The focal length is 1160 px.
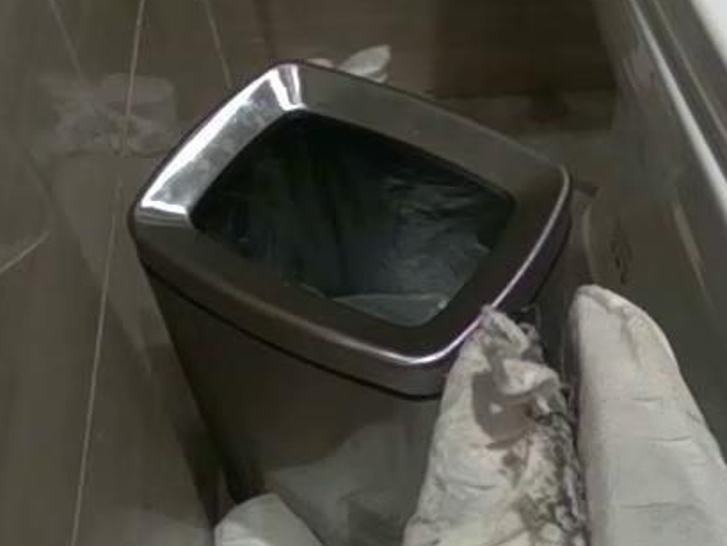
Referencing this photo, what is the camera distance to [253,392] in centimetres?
69.8

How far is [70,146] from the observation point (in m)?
0.64

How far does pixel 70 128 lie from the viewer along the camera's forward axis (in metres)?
0.64

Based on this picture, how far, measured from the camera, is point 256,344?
64.5cm

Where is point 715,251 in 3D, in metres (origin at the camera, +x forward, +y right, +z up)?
(0.490, 0.151, 0.008)

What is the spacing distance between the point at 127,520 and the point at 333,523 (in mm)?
175

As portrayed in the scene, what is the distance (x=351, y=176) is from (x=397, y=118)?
52mm

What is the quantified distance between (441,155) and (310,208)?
107 millimetres

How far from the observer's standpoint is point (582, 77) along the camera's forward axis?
3.725 feet

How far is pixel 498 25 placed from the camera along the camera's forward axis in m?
1.09

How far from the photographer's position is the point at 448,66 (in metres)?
1.13

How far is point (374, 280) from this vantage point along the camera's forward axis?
0.80 m

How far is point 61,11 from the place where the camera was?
2.136 ft

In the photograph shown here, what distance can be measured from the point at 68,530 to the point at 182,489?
22.3 centimetres

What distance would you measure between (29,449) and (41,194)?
0.426 feet

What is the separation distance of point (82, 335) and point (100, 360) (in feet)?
0.11

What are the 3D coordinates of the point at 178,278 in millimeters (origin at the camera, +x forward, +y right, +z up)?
(649, -102, -5)

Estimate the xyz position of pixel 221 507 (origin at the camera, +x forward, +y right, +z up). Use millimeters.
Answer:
(877, -109, -182)
